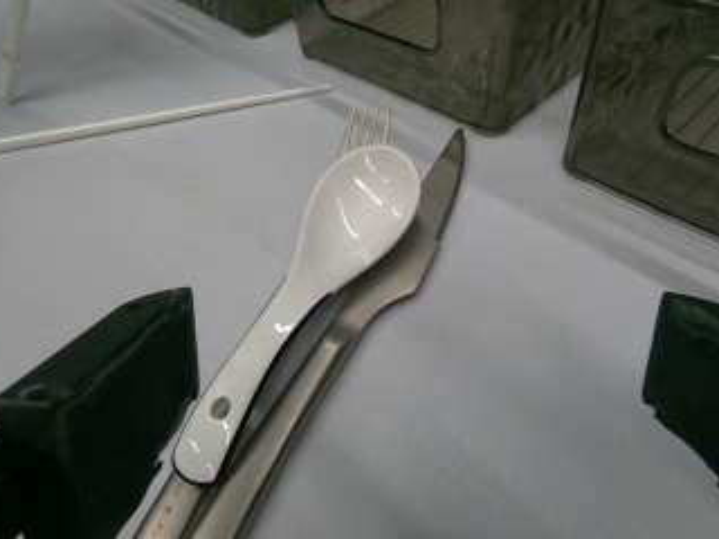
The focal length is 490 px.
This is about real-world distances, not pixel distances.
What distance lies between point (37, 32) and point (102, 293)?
301 millimetres

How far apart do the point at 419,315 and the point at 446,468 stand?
52 mm

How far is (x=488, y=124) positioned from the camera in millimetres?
225

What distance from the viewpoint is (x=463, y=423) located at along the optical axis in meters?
0.143

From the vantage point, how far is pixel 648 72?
159 millimetres

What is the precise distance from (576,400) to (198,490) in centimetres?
11.2

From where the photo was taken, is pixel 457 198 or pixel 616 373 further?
pixel 457 198

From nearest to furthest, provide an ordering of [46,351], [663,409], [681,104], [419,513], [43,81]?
[663,409], [419,513], [46,351], [681,104], [43,81]

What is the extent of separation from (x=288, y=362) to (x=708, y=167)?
156mm

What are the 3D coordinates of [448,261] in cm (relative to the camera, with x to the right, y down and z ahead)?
(3.3, -0.3, 18.3)

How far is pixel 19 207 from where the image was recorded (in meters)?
0.238

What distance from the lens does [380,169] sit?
19.2 cm

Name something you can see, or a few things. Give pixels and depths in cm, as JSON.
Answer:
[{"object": "fork", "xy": [362, 122], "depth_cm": 24.9}, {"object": "white spoon", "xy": [329, 288], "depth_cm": 16.3}, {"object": "metal knife", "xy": [389, 279], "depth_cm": 18.0}]

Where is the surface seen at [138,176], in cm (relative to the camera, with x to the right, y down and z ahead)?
(-10.9, -4.6, 24.2)

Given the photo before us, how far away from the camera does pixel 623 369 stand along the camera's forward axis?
5.79 inches

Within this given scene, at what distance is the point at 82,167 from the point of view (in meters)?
0.254

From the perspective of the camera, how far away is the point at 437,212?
198 millimetres

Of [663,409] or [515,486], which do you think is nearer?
[663,409]
